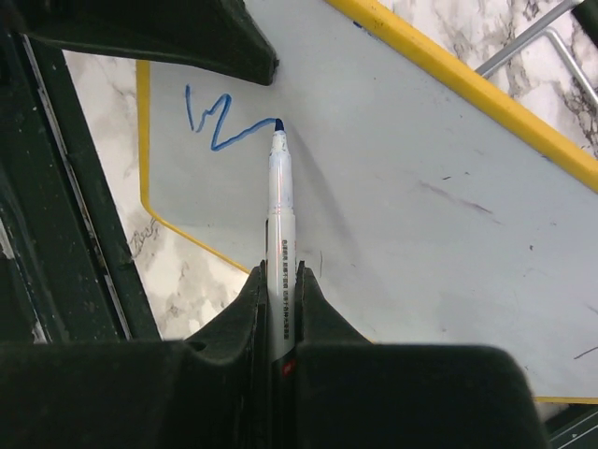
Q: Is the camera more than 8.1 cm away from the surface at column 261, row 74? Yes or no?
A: yes
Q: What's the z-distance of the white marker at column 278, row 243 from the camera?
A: 11.6 cm
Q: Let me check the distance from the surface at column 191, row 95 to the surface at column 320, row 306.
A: 10.3 cm
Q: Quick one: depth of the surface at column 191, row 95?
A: 14.8 cm
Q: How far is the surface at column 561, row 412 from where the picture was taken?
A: 29.6 cm
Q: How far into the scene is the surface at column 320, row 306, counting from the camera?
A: 9.8 cm
